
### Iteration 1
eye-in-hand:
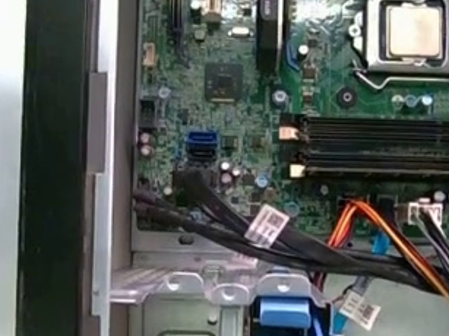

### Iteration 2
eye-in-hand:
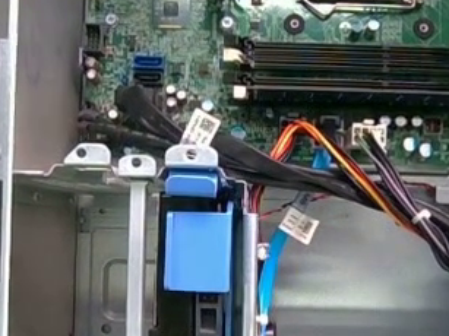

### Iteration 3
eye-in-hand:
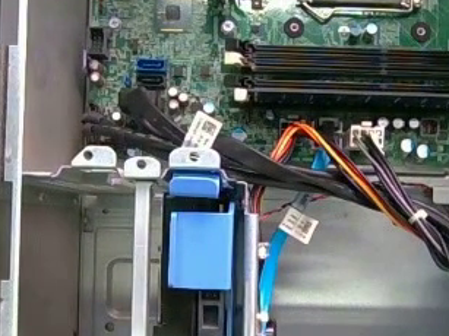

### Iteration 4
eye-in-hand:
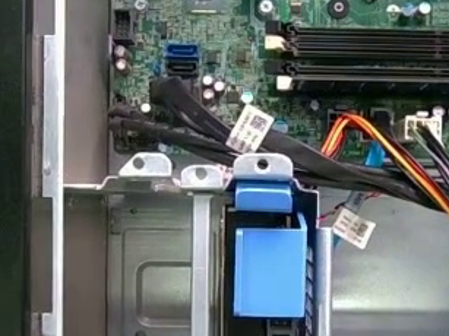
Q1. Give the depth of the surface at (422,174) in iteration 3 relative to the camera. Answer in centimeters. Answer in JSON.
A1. {"estimate_cm": 33.9}

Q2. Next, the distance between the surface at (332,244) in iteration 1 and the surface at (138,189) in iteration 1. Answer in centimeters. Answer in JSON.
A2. {"estimate_cm": 10.9}

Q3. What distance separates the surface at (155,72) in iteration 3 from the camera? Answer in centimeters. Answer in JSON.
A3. {"estimate_cm": 34.1}

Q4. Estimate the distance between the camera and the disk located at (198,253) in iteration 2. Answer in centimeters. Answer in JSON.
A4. {"estimate_cm": 18.8}

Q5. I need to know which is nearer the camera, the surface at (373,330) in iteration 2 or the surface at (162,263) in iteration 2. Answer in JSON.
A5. {"estimate": "surface at (162,263) in iteration 2"}

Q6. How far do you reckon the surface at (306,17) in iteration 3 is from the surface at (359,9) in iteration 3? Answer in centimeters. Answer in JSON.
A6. {"estimate_cm": 3.1}

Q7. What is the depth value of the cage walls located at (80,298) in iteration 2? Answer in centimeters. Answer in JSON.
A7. {"estimate_cm": 33.9}

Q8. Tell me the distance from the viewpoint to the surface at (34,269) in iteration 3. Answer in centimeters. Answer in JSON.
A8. {"estimate_cm": 26.7}

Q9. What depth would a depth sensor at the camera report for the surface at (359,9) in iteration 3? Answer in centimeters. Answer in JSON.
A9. {"estimate_cm": 34.3}

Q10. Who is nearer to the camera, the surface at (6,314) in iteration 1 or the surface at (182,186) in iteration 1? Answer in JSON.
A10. {"estimate": "surface at (182,186) in iteration 1"}

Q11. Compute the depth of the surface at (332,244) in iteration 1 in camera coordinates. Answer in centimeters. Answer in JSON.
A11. {"estimate_cm": 28.3}

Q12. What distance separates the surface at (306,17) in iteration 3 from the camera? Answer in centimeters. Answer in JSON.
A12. {"estimate_cm": 34.4}

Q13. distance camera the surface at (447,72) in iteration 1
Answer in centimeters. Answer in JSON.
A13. {"estimate_cm": 32.9}

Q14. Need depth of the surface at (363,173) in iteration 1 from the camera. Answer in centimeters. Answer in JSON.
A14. {"estimate_cm": 30.2}

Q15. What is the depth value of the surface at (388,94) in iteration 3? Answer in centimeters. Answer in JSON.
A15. {"estimate_cm": 31.3}

